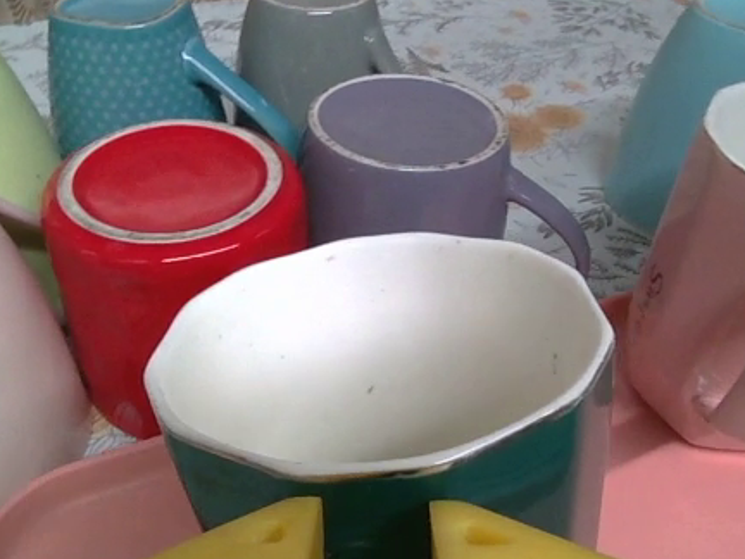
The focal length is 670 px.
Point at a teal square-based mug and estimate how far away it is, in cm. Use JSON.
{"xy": [378, 375], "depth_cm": 14.8}
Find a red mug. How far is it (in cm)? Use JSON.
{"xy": [162, 207], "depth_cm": 20.2}
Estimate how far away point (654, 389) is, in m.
0.24
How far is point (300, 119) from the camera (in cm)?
29.8
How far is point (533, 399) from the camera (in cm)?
13.0
